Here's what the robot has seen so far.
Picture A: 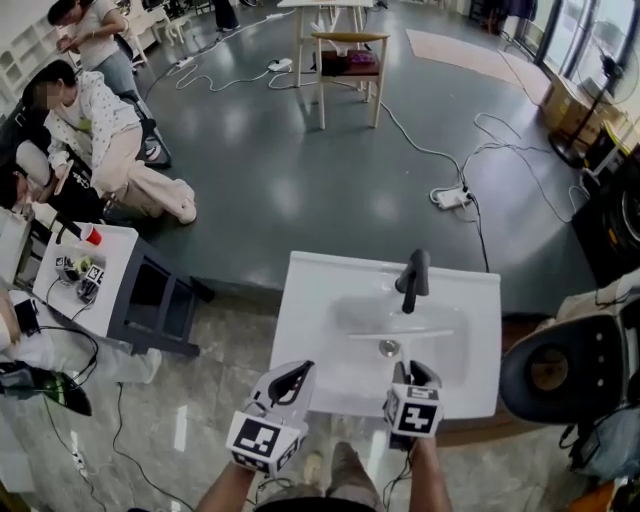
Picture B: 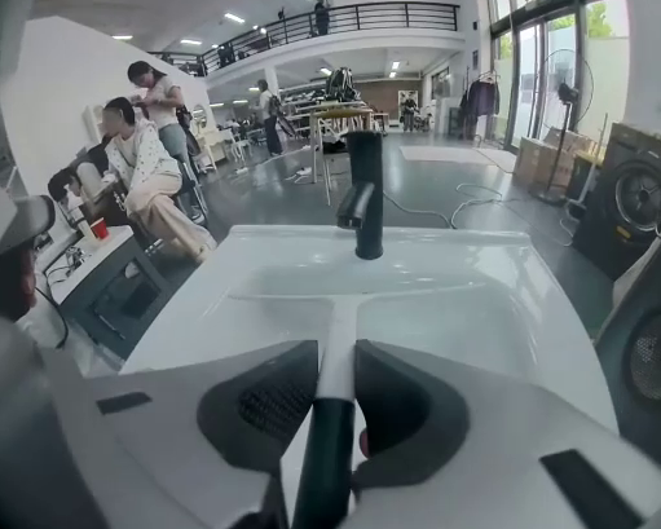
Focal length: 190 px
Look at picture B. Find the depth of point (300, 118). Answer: 4.43 m
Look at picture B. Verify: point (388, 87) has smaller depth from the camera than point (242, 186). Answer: Nope
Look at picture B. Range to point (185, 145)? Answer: 1.19 m
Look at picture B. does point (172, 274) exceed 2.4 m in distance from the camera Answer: Nope
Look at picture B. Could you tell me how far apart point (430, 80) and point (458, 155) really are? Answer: 3.38 m
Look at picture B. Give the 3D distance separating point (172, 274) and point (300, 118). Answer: 5.15 m
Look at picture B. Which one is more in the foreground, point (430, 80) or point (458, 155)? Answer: Point (458, 155)
